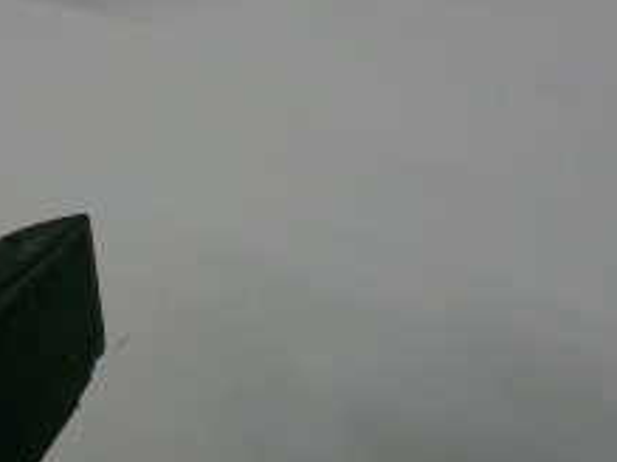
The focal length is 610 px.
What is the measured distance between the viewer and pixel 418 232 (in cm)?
19.4

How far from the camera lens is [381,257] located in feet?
0.623

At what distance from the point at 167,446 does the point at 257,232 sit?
0.070 metres

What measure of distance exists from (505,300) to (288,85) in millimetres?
120

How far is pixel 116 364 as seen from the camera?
180 mm

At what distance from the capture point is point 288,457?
0.159 m

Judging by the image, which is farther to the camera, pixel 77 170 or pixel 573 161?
pixel 77 170

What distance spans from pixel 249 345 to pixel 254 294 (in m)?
0.017

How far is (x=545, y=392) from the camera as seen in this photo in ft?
0.524

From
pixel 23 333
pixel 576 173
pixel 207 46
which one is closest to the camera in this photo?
pixel 23 333

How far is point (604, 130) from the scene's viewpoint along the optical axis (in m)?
0.209

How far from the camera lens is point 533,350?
0.167 meters

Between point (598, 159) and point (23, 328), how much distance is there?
189mm

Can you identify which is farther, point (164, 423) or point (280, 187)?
point (280, 187)

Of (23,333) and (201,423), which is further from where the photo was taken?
(201,423)

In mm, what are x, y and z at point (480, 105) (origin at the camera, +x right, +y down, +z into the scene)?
(64, -47, 223)

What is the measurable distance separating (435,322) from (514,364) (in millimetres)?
24

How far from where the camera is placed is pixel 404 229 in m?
0.195

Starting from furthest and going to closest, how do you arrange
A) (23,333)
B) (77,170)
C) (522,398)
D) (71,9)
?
(71,9), (77,170), (522,398), (23,333)

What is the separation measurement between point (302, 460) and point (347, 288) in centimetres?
5.0

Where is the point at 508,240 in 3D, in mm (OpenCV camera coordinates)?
(62, 3, 188)

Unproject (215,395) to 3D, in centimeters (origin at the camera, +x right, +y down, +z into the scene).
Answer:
(-2.5, 4.5, 17.1)

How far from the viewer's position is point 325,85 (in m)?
0.239
